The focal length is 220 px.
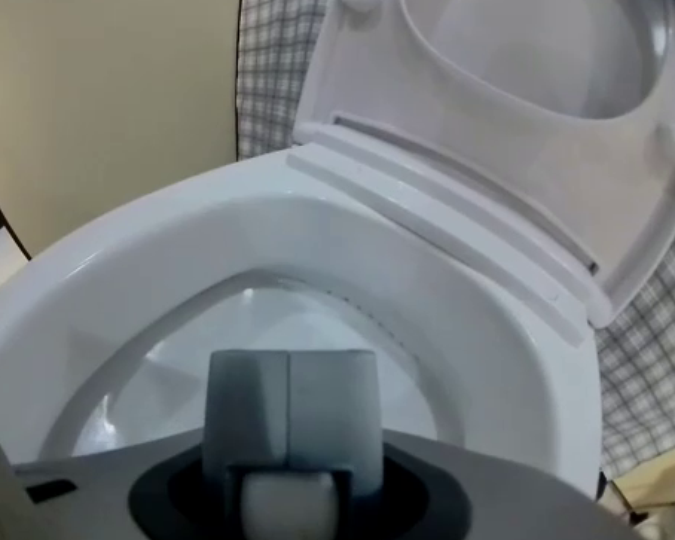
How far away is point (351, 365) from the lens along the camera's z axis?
65mm

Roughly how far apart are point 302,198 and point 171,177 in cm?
82.3

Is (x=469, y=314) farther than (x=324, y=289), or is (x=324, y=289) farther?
(x=324, y=289)

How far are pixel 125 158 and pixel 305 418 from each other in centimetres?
89.5

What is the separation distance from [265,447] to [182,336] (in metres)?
0.201

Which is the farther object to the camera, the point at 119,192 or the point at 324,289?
the point at 119,192

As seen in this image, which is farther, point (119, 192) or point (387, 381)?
point (119, 192)

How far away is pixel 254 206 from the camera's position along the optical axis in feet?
0.560

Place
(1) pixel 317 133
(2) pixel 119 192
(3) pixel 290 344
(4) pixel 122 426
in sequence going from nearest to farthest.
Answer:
(4) pixel 122 426, (1) pixel 317 133, (3) pixel 290 344, (2) pixel 119 192

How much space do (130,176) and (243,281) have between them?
739 mm

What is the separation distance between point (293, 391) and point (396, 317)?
17.6 cm

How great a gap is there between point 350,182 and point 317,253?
0.071 metres

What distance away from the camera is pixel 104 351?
0.314 ft

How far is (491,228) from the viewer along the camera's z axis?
0.178 m

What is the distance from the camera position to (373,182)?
0.643 feet

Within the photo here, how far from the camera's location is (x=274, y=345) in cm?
25.1

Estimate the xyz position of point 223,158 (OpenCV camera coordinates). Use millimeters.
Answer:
(-466, -499, 860)

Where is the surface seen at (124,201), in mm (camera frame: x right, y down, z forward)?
(-703, -269, 555)

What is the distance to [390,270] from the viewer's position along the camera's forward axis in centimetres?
20.0

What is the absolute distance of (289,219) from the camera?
0.192 meters

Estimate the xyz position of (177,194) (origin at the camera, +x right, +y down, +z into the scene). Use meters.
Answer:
(-0.120, -0.064, 0.146)

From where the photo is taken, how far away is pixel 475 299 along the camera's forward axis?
15.8cm

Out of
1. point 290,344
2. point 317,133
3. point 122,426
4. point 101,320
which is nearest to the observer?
point 101,320
